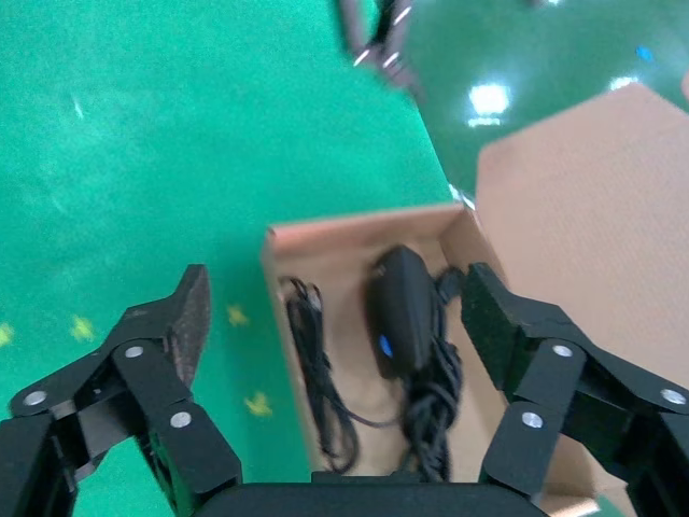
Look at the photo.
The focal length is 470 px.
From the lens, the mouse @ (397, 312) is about 353 mm away.
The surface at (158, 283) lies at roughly 336 mm from the camera.
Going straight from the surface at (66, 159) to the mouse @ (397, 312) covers 283 mm.
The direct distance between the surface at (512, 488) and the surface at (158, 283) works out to 310 mm.
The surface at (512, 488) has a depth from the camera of 73 mm.
